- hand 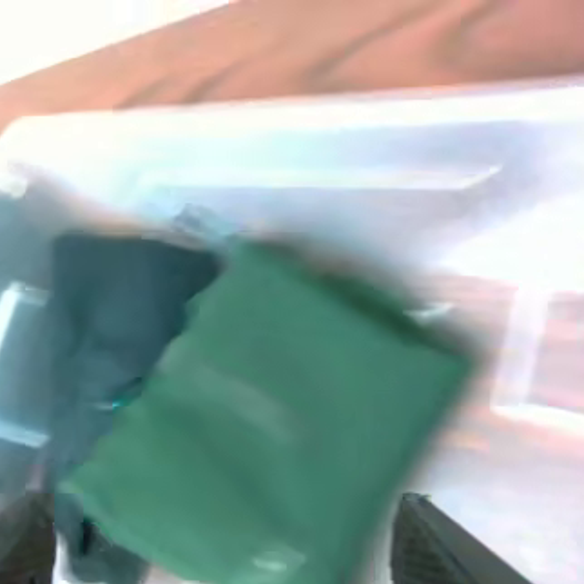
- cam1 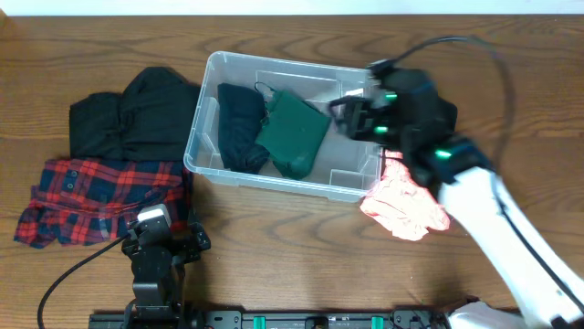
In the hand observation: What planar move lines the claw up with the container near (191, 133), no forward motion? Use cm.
left: 2cm and up: 4cm

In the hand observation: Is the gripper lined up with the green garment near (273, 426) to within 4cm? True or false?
false

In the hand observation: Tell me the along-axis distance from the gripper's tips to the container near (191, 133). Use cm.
~23cm

